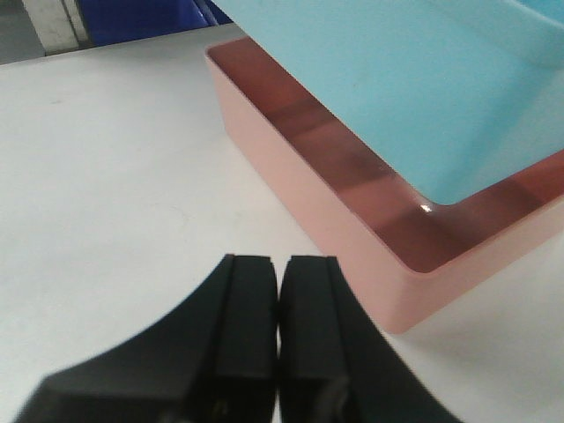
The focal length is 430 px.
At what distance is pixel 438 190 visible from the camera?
194 mm

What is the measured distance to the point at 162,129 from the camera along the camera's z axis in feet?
1.473

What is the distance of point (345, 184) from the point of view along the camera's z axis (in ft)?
1.341

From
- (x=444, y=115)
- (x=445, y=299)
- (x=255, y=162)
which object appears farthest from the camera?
(x=255, y=162)

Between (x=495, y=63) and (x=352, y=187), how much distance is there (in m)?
0.267

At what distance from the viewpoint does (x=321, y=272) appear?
10.3cm

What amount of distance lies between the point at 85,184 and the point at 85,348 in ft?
0.508

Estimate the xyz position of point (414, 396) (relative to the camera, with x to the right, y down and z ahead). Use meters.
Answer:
(0.021, 0.030, 0.064)

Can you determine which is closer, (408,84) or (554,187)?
(408,84)

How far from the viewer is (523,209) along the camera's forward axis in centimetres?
38.9

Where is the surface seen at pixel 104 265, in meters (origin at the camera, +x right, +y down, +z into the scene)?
(-0.133, 0.059, 0.348)

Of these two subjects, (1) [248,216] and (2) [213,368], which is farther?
(1) [248,216]

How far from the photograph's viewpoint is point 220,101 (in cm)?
41.1

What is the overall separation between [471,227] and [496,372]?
121mm

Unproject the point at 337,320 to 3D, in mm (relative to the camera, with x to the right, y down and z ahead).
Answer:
(13, 25, 85)

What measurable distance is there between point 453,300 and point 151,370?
1.052 ft

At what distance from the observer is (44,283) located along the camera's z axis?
33.7 centimetres

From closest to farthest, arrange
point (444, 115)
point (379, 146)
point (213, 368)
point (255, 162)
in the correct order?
point (213, 368) → point (444, 115) → point (379, 146) → point (255, 162)

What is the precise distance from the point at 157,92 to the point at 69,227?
191mm

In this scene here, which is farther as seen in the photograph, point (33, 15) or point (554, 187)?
point (33, 15)

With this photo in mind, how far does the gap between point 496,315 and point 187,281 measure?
237 mm

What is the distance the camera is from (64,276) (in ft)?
1.119

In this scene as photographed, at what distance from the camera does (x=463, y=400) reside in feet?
0.948
